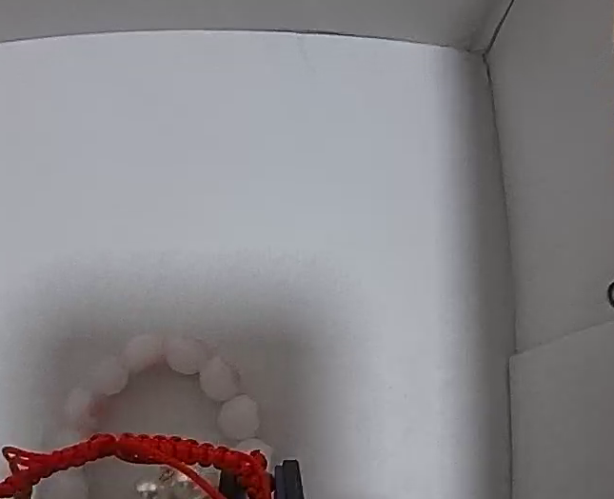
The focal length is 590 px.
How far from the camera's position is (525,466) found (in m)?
0.152

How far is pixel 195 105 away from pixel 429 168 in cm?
8.0

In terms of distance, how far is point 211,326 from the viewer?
6.64 inches

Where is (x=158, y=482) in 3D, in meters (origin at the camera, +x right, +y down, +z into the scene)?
(-0.040, 0.063, 0.147)

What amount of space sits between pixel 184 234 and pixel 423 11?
0.112 metres

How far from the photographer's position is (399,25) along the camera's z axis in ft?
0.654

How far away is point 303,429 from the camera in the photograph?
161 millimetres

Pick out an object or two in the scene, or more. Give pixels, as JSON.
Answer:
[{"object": "red braided cord bracelet", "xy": [98, 469]}]

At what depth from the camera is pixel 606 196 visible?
0.402ft

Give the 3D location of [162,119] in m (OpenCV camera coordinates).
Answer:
(-0.047, -0.044, 0.190)

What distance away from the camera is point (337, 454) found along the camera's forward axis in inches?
6.28

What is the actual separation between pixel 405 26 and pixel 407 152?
4.9 cm

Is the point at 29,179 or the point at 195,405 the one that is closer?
the point at 195,405

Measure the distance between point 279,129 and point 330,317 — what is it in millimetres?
65

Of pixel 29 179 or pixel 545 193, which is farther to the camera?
pixel 29 179

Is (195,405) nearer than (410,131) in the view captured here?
Yes

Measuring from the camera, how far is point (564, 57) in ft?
0.469

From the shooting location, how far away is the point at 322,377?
0.166 metres
